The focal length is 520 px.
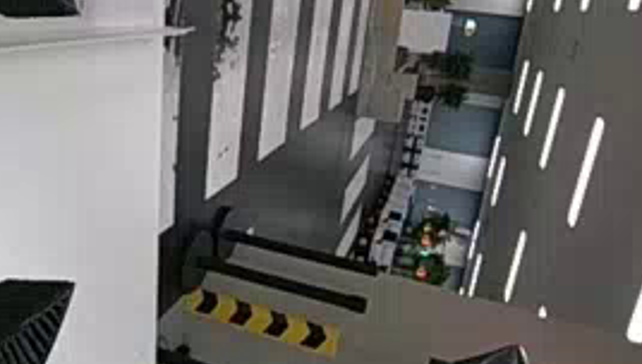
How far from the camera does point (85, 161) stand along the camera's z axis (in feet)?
1.54

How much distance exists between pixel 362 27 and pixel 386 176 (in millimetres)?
7775

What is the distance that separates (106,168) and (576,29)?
28.482 feet

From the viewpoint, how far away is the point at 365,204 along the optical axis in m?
10.14

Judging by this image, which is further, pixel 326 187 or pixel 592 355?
pixel 326 187

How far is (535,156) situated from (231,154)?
24.278ft

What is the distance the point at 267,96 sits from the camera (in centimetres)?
322.1

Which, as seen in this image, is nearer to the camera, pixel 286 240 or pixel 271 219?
pixel 271 219

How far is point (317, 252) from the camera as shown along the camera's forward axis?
2873 millimetres

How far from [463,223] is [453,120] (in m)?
2.80

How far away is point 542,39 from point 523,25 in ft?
9.80

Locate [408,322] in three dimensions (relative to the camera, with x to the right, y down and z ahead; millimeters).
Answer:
(435, 712, 2768)

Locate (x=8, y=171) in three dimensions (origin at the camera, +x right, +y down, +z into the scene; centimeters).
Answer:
(-24.6, -0.8, 38.3)

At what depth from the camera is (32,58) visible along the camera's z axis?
14.93 inches

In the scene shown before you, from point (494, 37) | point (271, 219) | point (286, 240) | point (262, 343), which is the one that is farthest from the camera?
point (494, 37)

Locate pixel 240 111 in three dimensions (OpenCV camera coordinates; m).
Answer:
(-0.446, -0.392, 2.828)

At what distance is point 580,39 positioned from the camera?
762.2cm

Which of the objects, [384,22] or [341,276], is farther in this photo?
[384,22]

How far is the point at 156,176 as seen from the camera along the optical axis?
0.61 metres

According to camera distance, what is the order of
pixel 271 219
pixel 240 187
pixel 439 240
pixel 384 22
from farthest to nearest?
pixel 439 240, pixel 384 22, pixel 271 219, pixel 240 187

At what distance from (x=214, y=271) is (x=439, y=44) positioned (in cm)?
710.2

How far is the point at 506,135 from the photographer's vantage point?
12751 millimetres

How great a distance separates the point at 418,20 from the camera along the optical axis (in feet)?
27.26
